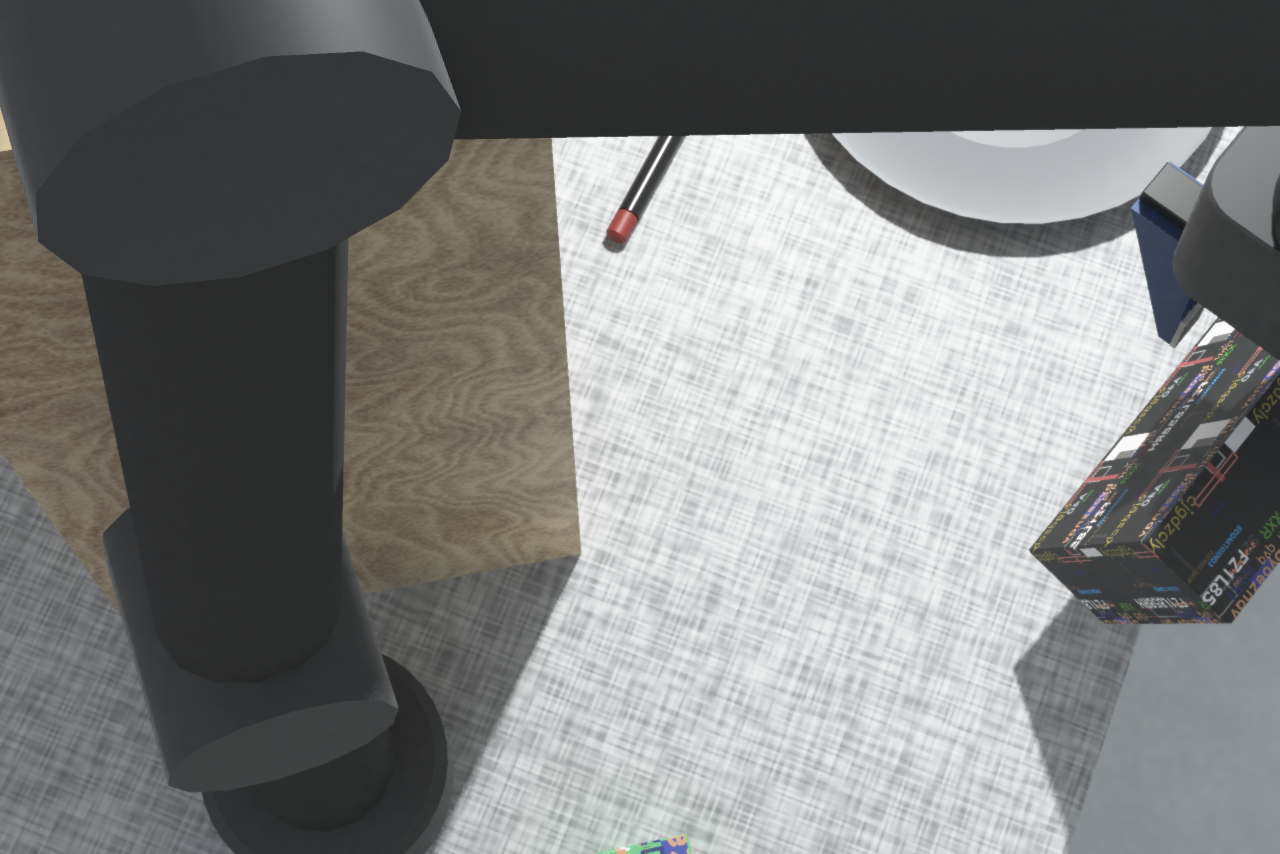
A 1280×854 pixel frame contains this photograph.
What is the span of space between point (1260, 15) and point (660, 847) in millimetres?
404

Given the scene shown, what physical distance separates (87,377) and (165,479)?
154 mm

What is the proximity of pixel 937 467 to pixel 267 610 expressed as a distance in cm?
36.7

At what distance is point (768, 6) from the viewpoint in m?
0.392

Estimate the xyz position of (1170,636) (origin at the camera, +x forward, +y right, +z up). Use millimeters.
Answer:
(1718, 380, -150)

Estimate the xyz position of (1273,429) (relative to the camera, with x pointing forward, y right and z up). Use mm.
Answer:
(748, 198, -1)

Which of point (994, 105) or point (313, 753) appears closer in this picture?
point (994, 105)

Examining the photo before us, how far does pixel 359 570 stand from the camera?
32.60 inches

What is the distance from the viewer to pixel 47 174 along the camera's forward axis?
328mm

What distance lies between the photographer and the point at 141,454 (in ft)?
1.579

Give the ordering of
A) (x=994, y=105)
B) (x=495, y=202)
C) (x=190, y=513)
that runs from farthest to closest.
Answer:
(x=495, y=202)
(x=190, y=513)
(x=994, y=105)

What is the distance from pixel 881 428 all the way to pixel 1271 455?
0.169 meters

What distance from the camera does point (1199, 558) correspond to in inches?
29.04

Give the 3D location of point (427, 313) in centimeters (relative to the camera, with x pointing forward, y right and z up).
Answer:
(63.6, -5.6, 3.0)

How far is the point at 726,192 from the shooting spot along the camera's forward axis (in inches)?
35.80

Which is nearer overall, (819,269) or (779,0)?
(779,0)

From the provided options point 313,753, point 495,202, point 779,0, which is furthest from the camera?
point 313,753

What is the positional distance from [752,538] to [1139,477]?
0.486 feet

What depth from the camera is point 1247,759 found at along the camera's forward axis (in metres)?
1.687

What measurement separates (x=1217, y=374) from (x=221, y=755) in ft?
1.189

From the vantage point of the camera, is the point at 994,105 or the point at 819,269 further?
the point at 819,269

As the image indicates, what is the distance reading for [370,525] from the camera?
2.580 ft

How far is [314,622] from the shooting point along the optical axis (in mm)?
593
